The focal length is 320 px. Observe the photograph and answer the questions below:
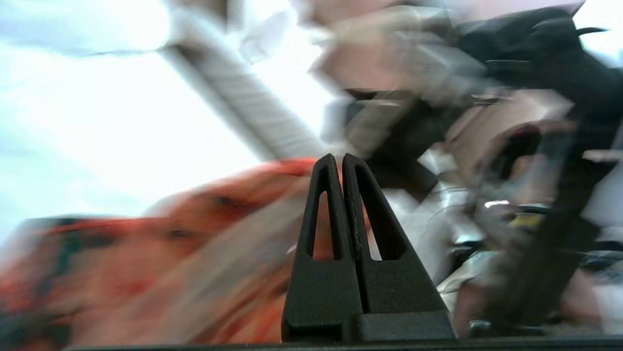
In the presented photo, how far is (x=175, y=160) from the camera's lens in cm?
68.0

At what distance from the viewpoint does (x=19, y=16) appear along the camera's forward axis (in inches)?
26.24

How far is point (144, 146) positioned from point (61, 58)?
338mm

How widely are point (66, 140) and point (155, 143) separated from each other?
161 millimetres

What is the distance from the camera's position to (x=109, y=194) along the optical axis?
0.511 meters

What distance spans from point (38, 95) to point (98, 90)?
13.1 centimetres

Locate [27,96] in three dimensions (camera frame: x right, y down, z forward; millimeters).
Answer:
(-539, -154, 594)

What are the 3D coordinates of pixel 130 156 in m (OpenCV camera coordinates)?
(-0.353, -0.043, 0.612)

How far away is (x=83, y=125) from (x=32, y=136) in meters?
0.099

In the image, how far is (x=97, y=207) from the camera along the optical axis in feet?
1.568

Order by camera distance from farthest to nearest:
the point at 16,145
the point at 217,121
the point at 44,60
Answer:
the point at 217,121
the point at 44,60
the point at 16,145

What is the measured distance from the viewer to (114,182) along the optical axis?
537 mm

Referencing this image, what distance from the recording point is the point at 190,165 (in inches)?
27.44

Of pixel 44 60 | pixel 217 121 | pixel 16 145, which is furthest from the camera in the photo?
pixel 217 121

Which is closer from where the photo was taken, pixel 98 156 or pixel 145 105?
pixel 98 156

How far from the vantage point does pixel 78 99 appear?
26.38 inches

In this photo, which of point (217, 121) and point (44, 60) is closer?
point (44, 60)

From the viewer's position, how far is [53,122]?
576 millimetres

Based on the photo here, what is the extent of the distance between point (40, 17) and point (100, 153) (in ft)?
1.283

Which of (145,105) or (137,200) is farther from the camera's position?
(145,105)

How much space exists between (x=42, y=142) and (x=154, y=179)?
179 millimetres

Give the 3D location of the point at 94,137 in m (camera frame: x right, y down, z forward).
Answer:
(-0.418, -0.079, 0.603)

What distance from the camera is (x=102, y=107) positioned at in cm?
69.4
